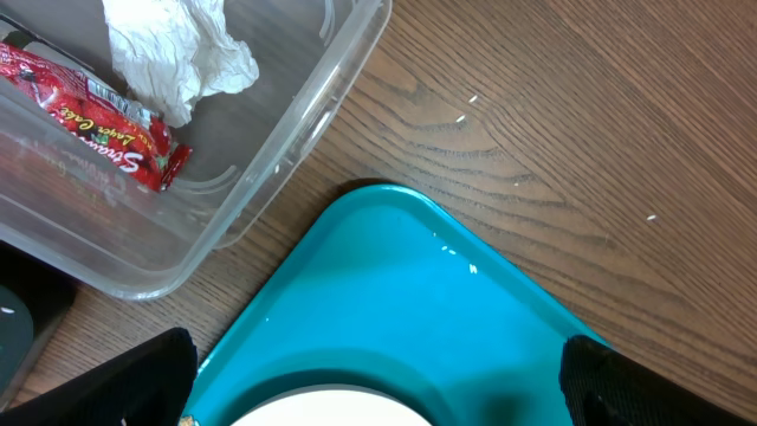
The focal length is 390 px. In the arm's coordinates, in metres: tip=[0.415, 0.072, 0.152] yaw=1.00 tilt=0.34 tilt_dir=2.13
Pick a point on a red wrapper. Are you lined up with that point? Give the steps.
Red wrapper: pixel (120, 128)
Going straight down, the gripper lands at: (341, 231)
Offset right in the image ≈ -0.113 m
Offset up in the image ≈ 0.061 m
Image right, in the arm's axes = (cos(yaw), sin(yaw)) = (cos(1.00), sin(1.00)) = (0.540, 0.841)
Image up, in the arm's axes = (-sin(yaw), cos(yaw)) = (-0.841, 0.540)
Move = offset right * image right + offset up * image up = -0.113 * (0.540, 0.841) + 0.061 * (-0.841, 0.540) = (-0.112, -0.062) m
Target = tip + move = (0.415, 0.072) + (-0.112, -0.062) = (0.303, 0.010) m
Distance to move = sqrt((-0.112)^2 + (-0.062)^2) = 0.128 m
Lined up (within 0.02 m)? 0.128 >= 0.02, so no
